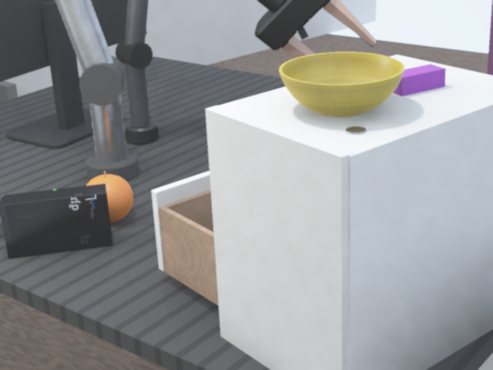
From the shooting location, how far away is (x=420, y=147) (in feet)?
2.87

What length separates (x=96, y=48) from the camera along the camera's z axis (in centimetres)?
149.0

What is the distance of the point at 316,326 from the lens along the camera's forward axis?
0.91 m

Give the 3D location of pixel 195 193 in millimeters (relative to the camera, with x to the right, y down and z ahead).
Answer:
(-73, 13, 1208)

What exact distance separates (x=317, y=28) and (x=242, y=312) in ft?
17.83

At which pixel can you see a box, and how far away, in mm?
(55, 220), 1299 mm

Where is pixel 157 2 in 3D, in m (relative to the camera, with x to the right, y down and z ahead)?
(-0.552, -1.131, 5.289)

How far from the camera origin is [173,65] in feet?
7.64

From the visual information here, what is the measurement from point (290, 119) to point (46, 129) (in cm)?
104.6

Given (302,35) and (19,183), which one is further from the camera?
(302,35)

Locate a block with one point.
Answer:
(420, 79)

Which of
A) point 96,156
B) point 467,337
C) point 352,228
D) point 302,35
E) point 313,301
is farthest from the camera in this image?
point 302,35

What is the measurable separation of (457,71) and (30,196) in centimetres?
65.6

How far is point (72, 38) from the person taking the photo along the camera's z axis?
1.49 meters

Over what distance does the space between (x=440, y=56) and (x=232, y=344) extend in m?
4.83

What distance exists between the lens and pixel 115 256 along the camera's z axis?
1301mm

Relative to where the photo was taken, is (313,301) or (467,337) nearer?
(313,301)

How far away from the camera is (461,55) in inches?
221.10

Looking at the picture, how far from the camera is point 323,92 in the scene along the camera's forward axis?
34.46 inches
